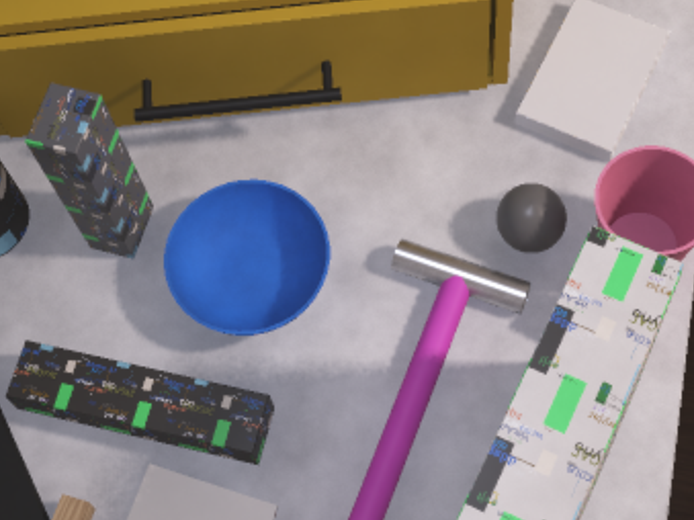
<question>Please verify whether the lens is less than 220 centimeters from the spot at (496, 381).
A: No
B: Yes</question>
<answer>B</answer>
<question>How far does the spot at (572, 347) lie from the point of view of this shot?
A: 83.7 centimeters
B: 120.7 centimeters</question>
<answer>A</answer>
<question>Is the box at pixel (142, 402) in excess of 70 centimeters from the lens?
A: Yes
B: No</question>
<answer>A</answer>
<question>i need the depth for the spot at (406, 62)
A: 114.2 centimeters
B: 33.7 centimeters
C: 62.0 centimeters</question>
<answer>A</answer>
<question>Camera-to-spot at (205, 369) range?
A: 113.4 centimeters
B: 56.9 centimeters</question>
<answer>A</answer>
<question>Please tell me the depth of the spot at (518, 238) as seen from the camera.
A: 376.9 centimeters
B: 204.9 centimeters
C: 111.3 centimeters</question>
<answer>C</answer>
